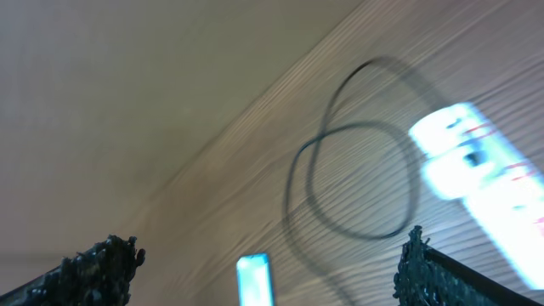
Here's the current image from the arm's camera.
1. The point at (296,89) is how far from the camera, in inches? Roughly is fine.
21
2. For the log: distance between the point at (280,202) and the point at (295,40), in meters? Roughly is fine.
0.30
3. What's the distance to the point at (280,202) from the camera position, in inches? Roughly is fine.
20
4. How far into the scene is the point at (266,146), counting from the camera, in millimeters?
560
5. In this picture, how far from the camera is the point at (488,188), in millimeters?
296
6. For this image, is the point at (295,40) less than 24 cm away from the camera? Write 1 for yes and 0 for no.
0
